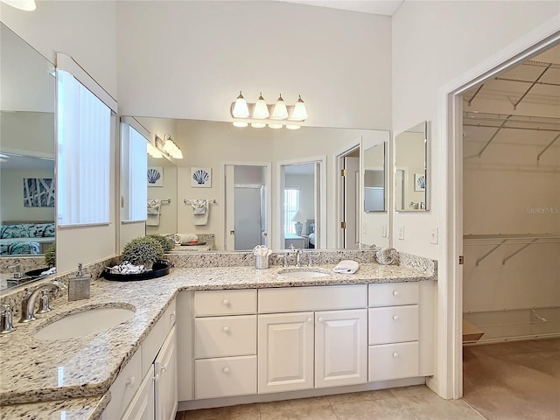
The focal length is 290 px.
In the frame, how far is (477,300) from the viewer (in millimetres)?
2705

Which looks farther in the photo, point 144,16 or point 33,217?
point 144,16

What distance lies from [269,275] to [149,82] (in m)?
1.67

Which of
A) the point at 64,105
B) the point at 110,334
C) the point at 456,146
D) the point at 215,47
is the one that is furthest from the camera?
the point at 215,47

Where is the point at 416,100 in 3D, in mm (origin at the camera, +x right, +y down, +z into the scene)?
(1024, -821, 2158)

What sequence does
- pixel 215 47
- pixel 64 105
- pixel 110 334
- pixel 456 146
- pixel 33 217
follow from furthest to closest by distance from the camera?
pixel 215 47, pixel 456 146, pixel 64 105, pixel 33 217, pixel 110 334

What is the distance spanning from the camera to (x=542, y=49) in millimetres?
1340

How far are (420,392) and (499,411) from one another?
0.44m

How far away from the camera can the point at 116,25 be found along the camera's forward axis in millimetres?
2092

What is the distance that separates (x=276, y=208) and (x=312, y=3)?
1.67 meters

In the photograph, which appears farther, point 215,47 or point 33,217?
point 215,47

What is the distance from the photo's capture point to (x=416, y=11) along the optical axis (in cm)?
212

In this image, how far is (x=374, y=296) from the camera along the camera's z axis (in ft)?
6.25

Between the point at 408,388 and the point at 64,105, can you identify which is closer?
the point at 64,105

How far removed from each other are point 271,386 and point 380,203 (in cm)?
163

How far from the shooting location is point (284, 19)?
231 centimetres

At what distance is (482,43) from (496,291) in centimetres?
226

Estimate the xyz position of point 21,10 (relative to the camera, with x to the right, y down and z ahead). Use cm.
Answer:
(-108, -83, 121)

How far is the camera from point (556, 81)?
2.65m

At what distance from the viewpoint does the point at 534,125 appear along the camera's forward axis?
107 inches

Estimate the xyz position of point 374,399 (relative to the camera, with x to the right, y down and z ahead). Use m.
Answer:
(0.62, 1.25, 1.90)

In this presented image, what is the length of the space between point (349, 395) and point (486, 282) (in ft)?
5.77

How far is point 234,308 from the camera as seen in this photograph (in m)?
1.75
